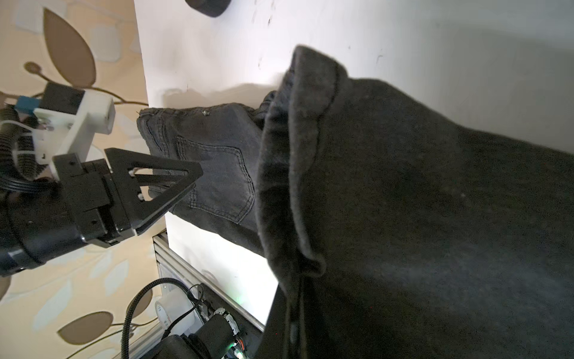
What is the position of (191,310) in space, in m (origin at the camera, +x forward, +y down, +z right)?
(0.429, 0.272, -0.213)

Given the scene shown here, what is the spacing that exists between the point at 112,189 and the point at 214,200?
0.431 ft

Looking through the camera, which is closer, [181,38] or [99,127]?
[99,127]

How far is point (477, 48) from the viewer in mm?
135

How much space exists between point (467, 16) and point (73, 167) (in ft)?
1.038

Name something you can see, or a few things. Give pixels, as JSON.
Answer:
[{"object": "hem", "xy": [298, 156]}]

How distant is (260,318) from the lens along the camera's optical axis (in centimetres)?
34.1

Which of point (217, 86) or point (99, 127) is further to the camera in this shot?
point (217, 86)

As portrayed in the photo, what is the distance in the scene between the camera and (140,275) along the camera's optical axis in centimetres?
52.9

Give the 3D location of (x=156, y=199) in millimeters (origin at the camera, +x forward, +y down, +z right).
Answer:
(198, 22, -133)

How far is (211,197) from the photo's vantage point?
0.302 metres

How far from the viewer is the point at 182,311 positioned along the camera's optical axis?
0.456 metres

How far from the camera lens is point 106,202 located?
0.172 metres

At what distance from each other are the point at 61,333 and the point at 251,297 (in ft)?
1.469

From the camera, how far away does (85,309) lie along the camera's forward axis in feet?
1.481

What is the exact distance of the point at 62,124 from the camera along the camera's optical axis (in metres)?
0.191

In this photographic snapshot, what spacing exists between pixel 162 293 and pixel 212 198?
0.450 metres

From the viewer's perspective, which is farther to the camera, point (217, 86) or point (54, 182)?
point (217, 86)
